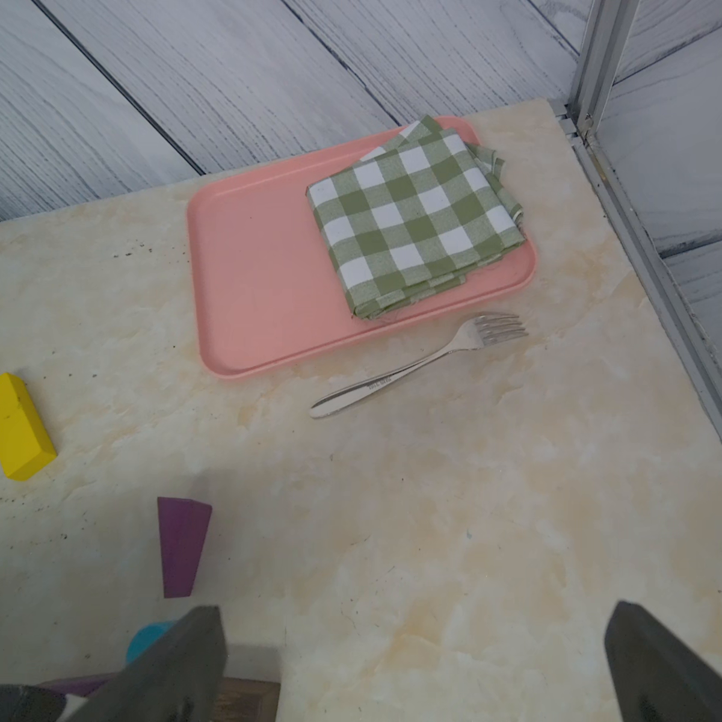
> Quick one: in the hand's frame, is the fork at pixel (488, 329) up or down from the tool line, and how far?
1.0 in down
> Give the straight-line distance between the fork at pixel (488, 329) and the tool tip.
10.5 in
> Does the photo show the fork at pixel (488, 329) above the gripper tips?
yes
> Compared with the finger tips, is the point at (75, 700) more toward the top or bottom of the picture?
bottom
